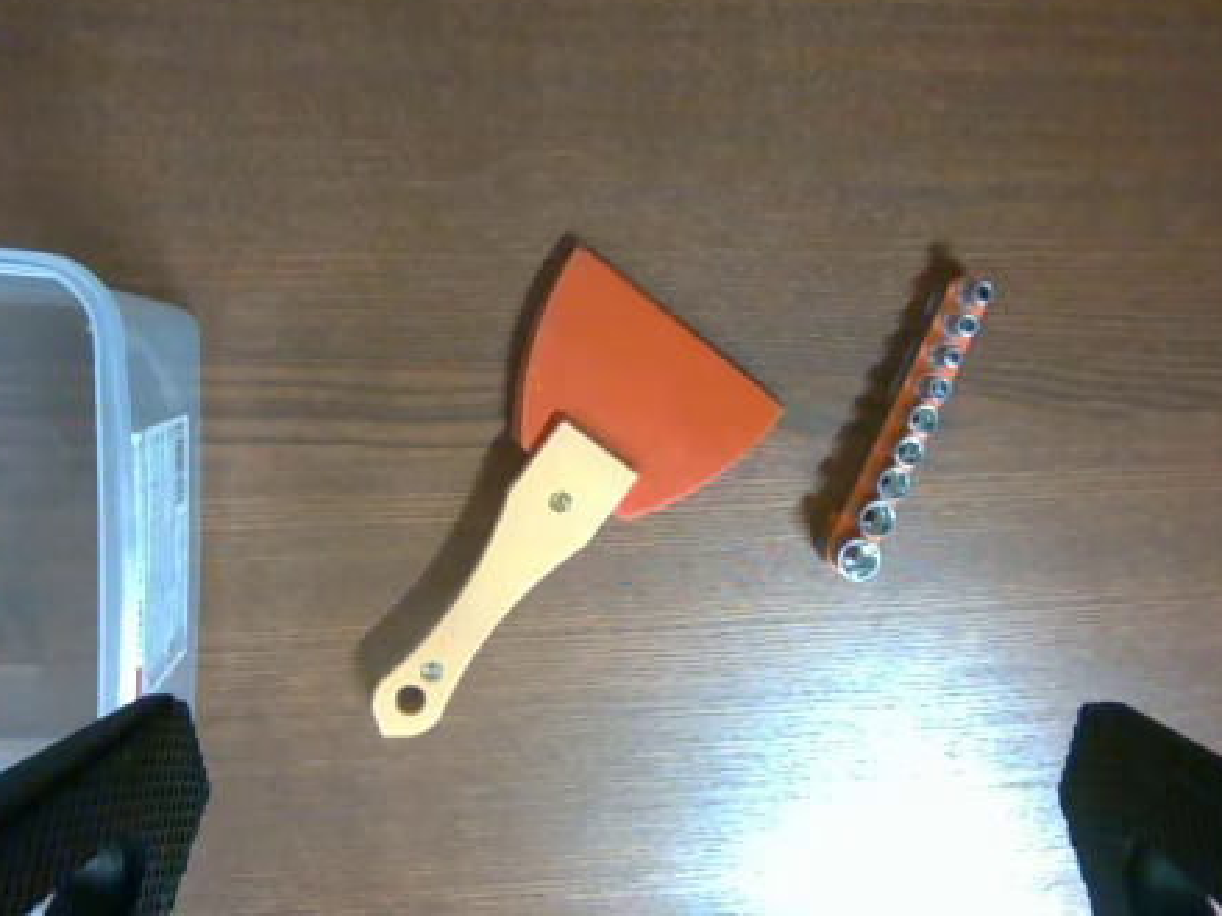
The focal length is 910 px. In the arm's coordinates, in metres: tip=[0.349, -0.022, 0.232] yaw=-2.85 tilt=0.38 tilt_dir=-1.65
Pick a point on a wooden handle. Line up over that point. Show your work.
Wooden handle: pixel (572, 483)
Going straight down, the gripper lands at: (533, 465)
Offset right in the picture: about 0.014 m
Offset up in the picture: about -0.006 m
Picture right, in the arm's axes = (cos(yaw), sin(yaw)) = (cos(-2.85), sin(-2.85)) = (-0.958, -0.287)
Picture up, in the arm's axes = (-sin(yaw), cos(yaw)) = (0.287, -0.958)
Move = offset right * picture right + offset up * picture up = 0.014 * (-0.958, -0.287) + (-0.006) * (0.287, -0.958) = (-0.015, 0.002) m
Target = tip + move = (0.349, -0.022) + (-0.015, 0.002) = (0.334, -0.020) m
Distance to move = sqrt((-0.015)^2 + 0.002^2) = 0.015 m
Already lined up (within 0.02 m)? 0.015 < 0.02, so yes
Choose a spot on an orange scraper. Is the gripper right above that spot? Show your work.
Orange scraper: pixel (641, 413)
Going straight down, the gripper lands at: (533, 465)
Offset right in the picture: about 0.040 m
Offset up in the picture: about 0.017 m
Picture right, in the arm's axes = (cos(yaw), sin(yaw)) = (cos(-2.85), sin(-2.85)) = (-0.958, -0.287)
Picture up, in the arm's axes = (-sin(yaw), cos(yaw)) = (0.287, -0.958)
Move = offset right * picture right + offset up * picture up = 0.040 * (-0.958, -0.287) + 0.017 * (0.287, -0.958) = (-0.033, -0.028) m
Target = tip + move = (0.349, -0.022) + (-0.033, -0.028) = (0.316, -0.050) m
Distance to move = sqrt((-0.033)^2 + (-0.028)^2) = 0.043 m
Lined up (within 0.02 m)? 0.043 >= 0.02, so no
